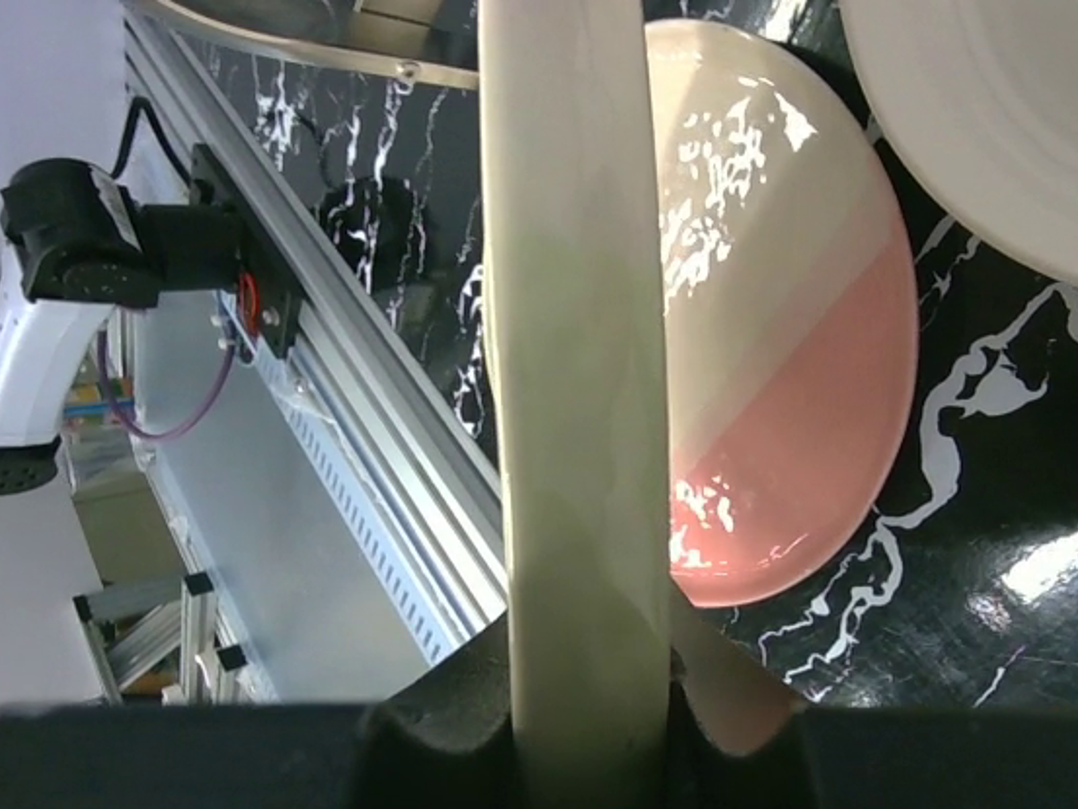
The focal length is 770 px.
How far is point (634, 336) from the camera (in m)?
0.072
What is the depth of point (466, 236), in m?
0.379
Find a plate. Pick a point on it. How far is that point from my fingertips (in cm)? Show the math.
Where the fingertips would meet: pixel (600, 575), depth ≈ 14.9 cm
Plate: pixel (790, 303), depth ≈ 24.5 cm
Forward = object depth - fingertip depth = 24.5 - 14.9 = 9.6 cm
Right of the fingertips ≈ 6.0 cm
Down from the fingertips ≈ -7.5 cm
Straight-line distance = sqrt(forward^2 + right^2 + down^2) = sqrt(9.6^2 + 6.0^2 + (-7.5)^2) = 13.6 cm
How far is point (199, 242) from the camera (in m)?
0.546
